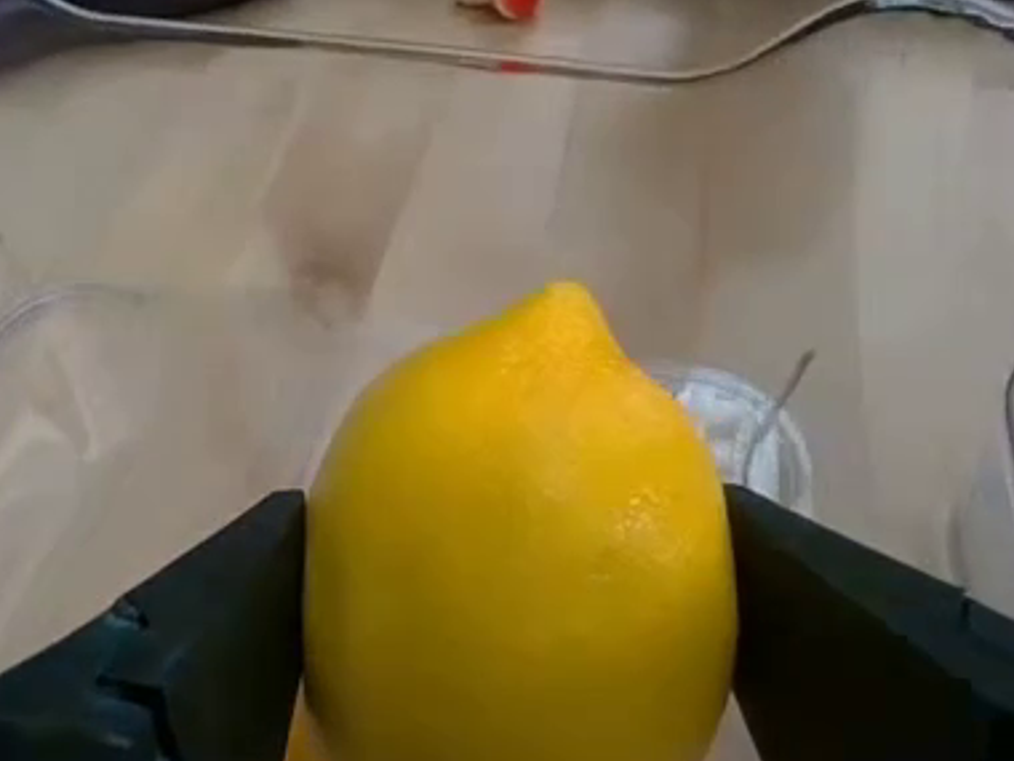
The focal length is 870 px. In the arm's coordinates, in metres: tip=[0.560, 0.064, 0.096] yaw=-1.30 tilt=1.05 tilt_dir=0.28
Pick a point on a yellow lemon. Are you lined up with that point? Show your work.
Yellow lemon: pixel (527, 575)
Going straight down, the gripper lands at: (495, 540)
Gap right in the image: about 0.001 m
Gap up in the image: about -0.018 m
Image right, in the arm's axes = (cos(yaw), sin(yaw)) = (cos(-1.30), sin(-1.30)) = (0.267, -0.964)
Image up, in the arm's axes = (-sin(yaw), cos(yaw)) = (0.964, 0.267)
Move = gap right * image right + gap up * image up = 0.001 * (0.267, -0.964) + (-0.018) * (0.964, 0.267) = (-0.017, -0.006) m
New position = tip + move = (0.560, 0.064) + (-0.017, -0.006) = (0.543, 0.058) m
Length of the move = sqrt((-0.017)^2 + (-0.006)^2) = 0.018 m
Lined up (within 0.02 m)? 0.018 < 0.02, so yes
